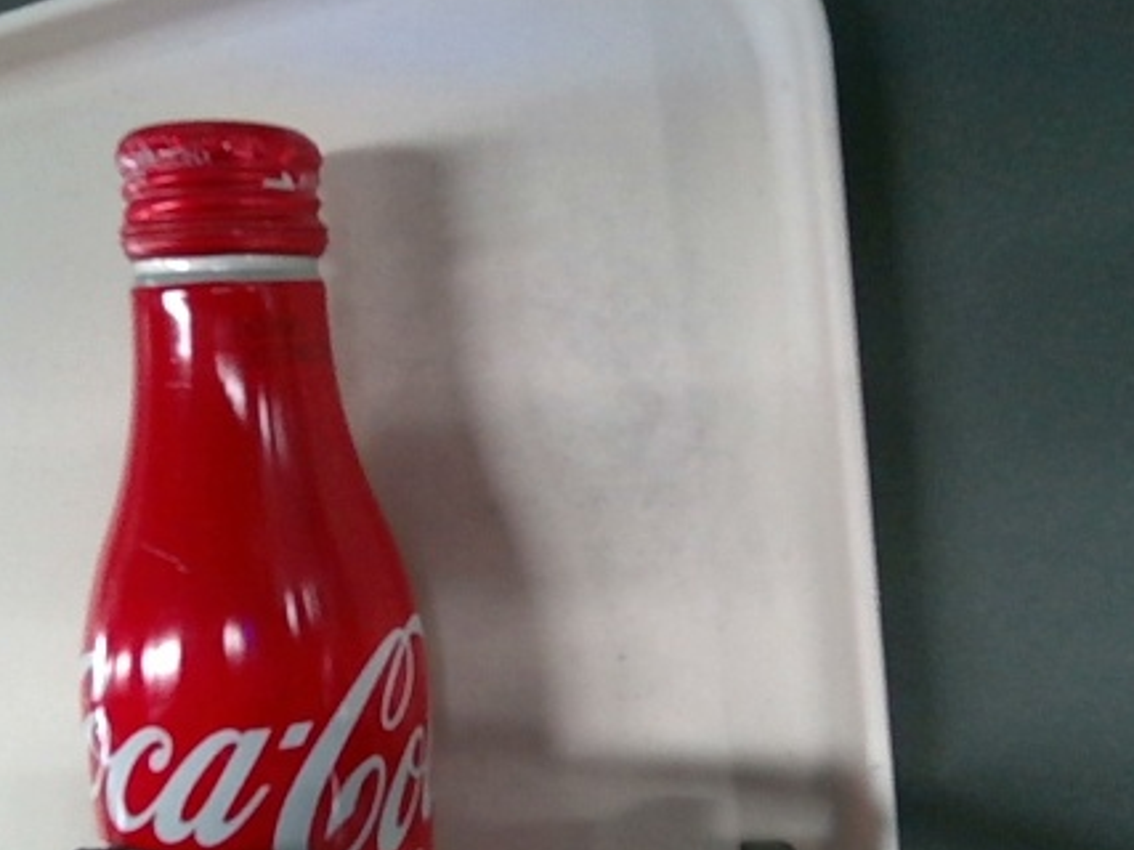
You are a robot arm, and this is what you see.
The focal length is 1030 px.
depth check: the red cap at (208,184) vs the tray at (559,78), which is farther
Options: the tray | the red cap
the tray
